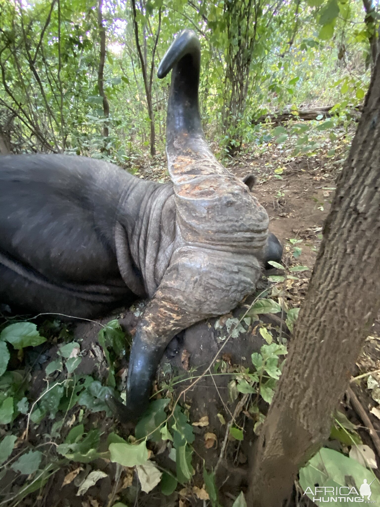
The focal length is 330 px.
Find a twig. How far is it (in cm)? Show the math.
Pixel: (228, 429)
Opposite edges: (214, 472), (247, 392)
Size in pixels = √((247 - 214)² + (472 - 392)²) = 87 px
True size ≈ 20.2 cm
Depth = focal length × true size / size in pixels = 330 × 20.2 / 87 = 76.6 cm
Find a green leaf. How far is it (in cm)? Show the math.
Pixel: (80, 445)
Opposite edges: (58, 451), (100, 440)
Size in pixels = √((100 - 58)² + (451 - 440)²) = 43 px
True size ≈ 10.3 cm
Depth = focal length × true size / size in pixels = 330 × 10.3 / 43 = 79.0 cm
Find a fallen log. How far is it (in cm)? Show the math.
Pixel: (304, 114)
Opposite edges: (252, 120), (362, 109)
Size in pixels = √((362 - 252)² + (120 - 109)²) = 111 px
True size ≈ 91.1 cm
Depth = focal length × true size / size in pixels = 330 × 91.1 / 111 = 270.8 cm
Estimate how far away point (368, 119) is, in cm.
38.8
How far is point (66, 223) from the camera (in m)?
0.884
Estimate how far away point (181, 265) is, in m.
0.788
